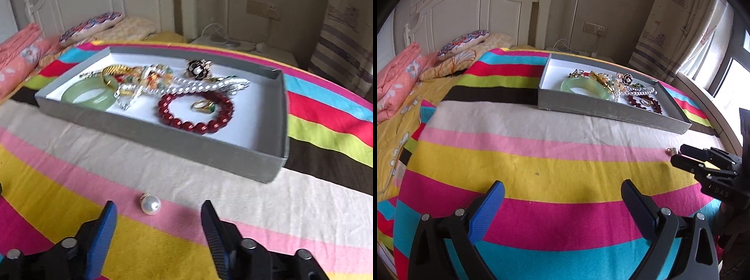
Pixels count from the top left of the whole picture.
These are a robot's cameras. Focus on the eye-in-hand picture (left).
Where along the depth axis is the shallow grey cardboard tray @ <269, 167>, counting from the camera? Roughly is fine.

12cm

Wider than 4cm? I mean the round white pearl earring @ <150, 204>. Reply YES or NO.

NO

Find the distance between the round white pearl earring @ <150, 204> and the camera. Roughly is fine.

13cm

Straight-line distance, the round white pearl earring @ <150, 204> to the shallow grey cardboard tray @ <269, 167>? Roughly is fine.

9cm

